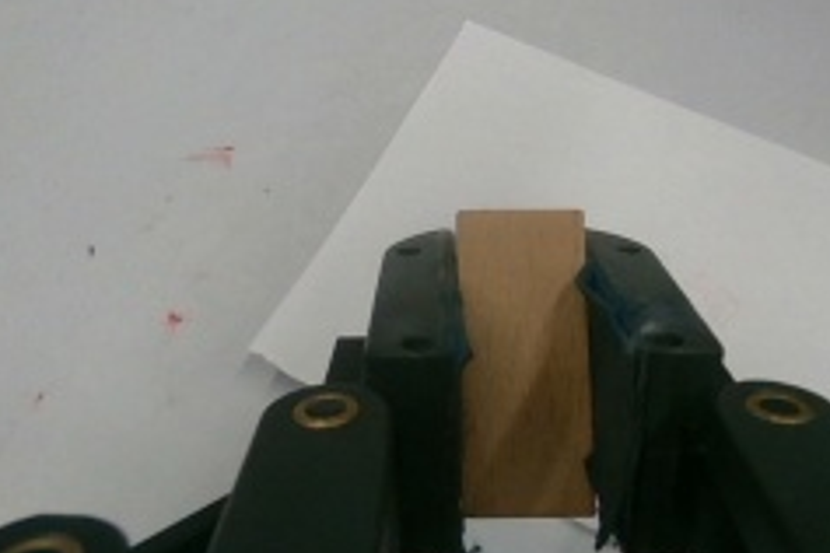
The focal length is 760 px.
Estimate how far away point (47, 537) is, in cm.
6.3
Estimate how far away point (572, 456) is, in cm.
9.8
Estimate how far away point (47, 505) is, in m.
0.16
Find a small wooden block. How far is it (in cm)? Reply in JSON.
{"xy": [520, 250], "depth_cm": 9.8}
